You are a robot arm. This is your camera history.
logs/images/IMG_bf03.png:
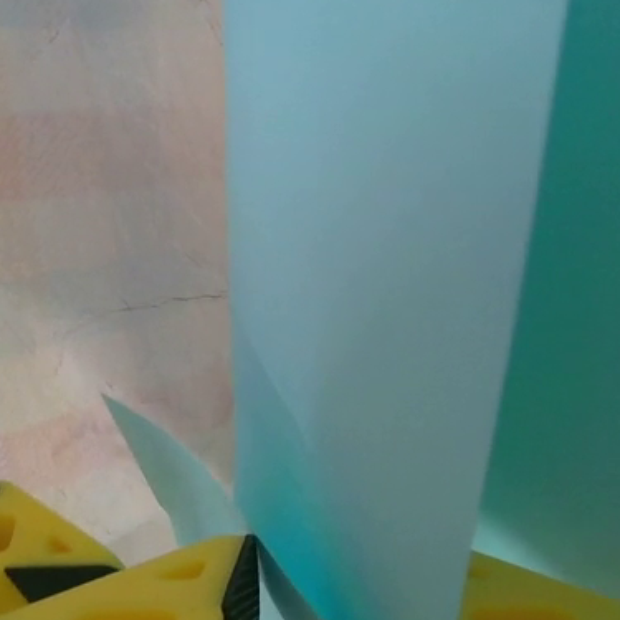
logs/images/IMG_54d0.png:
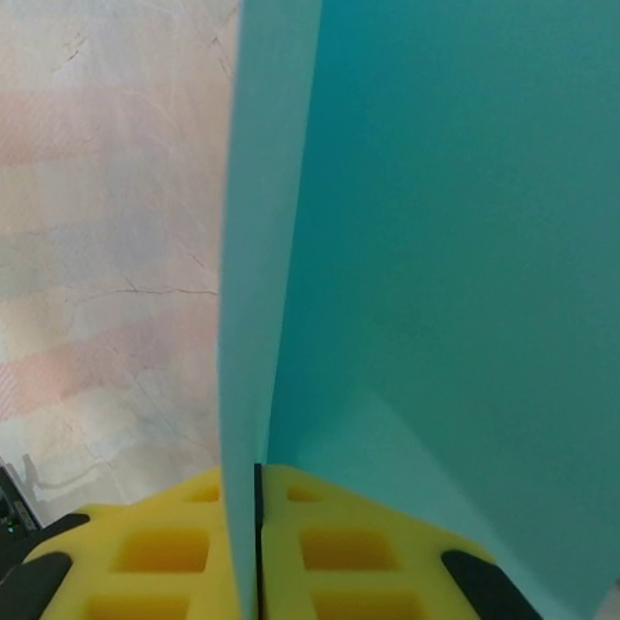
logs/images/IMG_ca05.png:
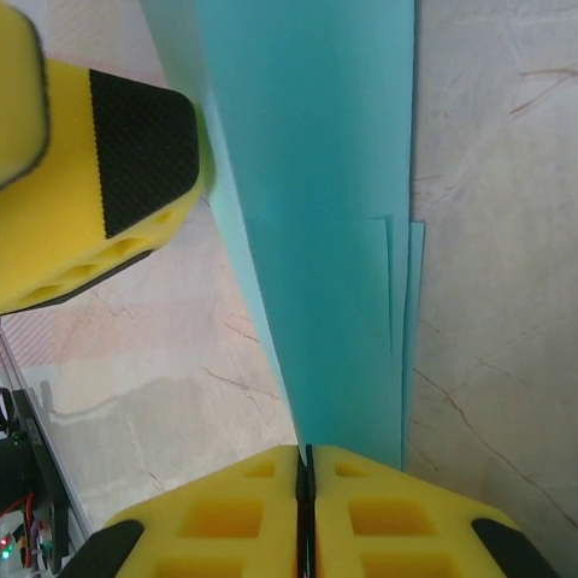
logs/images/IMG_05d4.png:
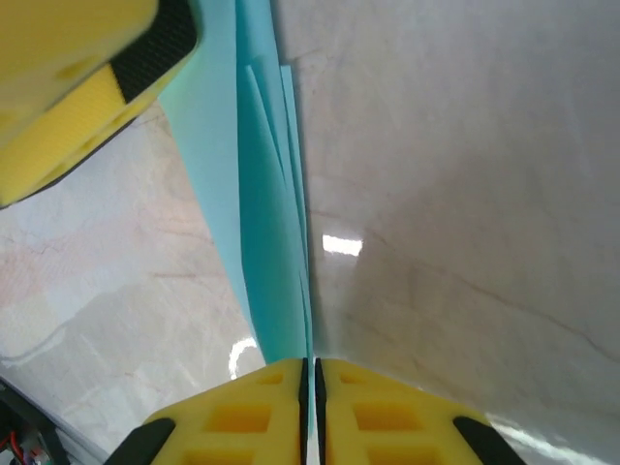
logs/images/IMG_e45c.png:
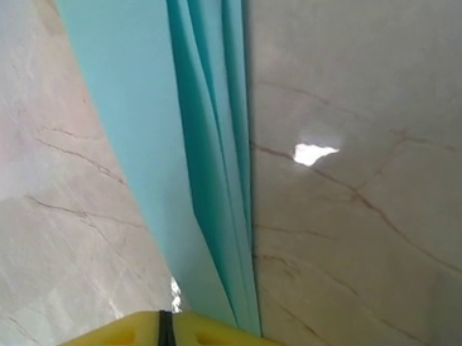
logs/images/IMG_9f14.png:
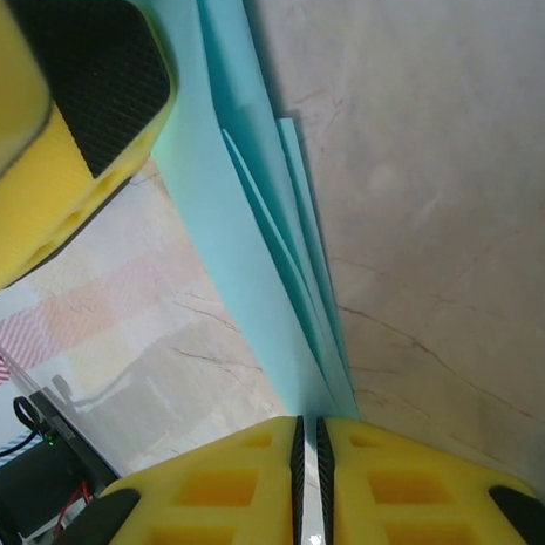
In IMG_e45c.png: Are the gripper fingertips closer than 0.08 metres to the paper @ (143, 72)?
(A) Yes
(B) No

A

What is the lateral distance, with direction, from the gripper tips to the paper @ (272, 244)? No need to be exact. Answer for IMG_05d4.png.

Left: 0.01 metres.

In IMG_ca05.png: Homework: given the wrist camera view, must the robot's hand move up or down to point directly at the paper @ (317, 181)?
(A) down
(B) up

B

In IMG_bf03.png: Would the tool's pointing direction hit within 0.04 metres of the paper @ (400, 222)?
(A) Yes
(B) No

B

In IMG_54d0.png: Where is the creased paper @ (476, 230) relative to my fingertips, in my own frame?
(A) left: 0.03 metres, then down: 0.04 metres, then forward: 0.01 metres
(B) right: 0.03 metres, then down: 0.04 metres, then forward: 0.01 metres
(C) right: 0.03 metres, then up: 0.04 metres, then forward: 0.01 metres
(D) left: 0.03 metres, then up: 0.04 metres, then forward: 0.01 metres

C

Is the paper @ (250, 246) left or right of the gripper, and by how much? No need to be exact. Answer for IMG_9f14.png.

Left: 0.01 metres.

